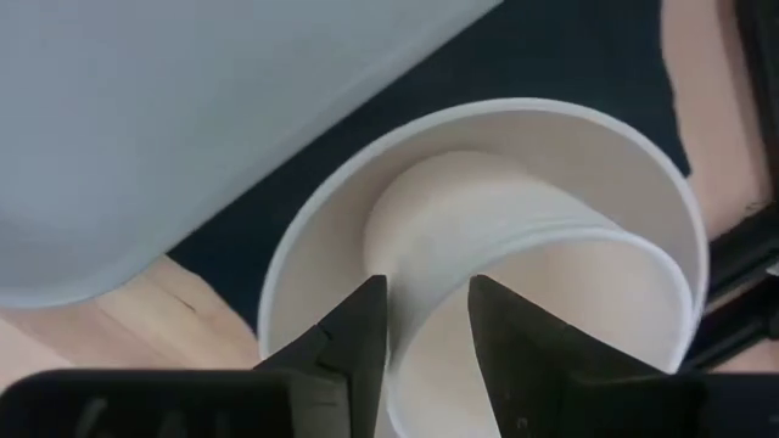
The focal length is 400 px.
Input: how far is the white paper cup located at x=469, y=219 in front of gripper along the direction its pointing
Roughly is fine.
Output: 1 cm
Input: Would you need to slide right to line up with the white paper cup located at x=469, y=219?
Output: yes
